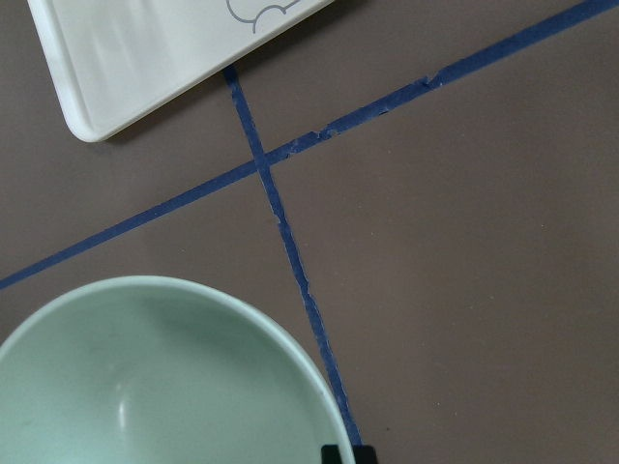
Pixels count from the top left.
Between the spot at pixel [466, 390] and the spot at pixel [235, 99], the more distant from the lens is the spot at pixel [235, 99].
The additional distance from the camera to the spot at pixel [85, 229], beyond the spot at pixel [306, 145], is 104mm.
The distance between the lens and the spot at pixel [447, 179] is 285mm.
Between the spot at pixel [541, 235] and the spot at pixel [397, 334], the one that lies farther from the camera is the spot at pixel [397, 334].
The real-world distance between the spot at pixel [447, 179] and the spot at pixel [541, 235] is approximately 64mm.
